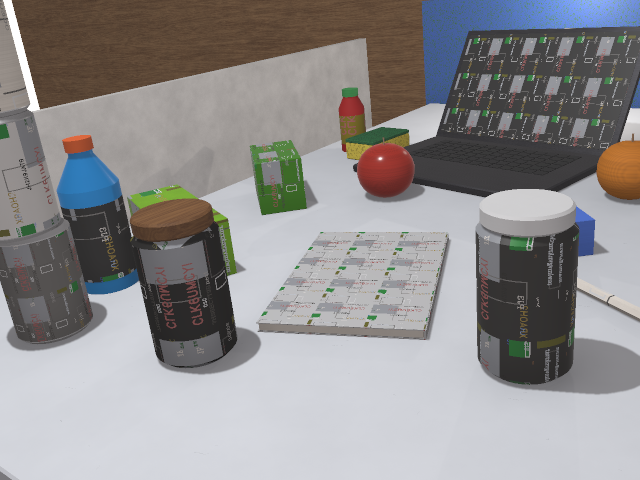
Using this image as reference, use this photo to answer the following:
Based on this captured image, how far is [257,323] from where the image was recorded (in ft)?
1.990

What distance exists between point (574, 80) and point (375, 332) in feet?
2.244

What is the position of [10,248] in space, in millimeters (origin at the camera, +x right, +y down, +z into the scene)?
(-283, 8, 590)

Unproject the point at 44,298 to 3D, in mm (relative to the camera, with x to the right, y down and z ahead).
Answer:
(-261, 55, 612)

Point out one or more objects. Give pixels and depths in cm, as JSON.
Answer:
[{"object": "bottle", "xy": [351, 115], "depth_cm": 119.3}, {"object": "can", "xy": [45, 286], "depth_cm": 60.9}]

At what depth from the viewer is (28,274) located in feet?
1.969

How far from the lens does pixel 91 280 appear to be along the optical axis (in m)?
0.722

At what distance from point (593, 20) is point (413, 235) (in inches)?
32.54

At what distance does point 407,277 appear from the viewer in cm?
66.4

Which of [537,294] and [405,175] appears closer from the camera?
[537,294]

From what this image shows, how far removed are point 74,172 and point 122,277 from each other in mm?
128

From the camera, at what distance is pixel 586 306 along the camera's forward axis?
59.2cm

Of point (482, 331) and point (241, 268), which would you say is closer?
point (482, 331)

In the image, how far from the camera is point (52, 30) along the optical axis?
197.94 inches

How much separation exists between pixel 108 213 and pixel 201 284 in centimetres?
22.4

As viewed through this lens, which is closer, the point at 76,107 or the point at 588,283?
the point at 588,283

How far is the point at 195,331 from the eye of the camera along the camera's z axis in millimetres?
544

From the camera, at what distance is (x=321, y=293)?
650 mm
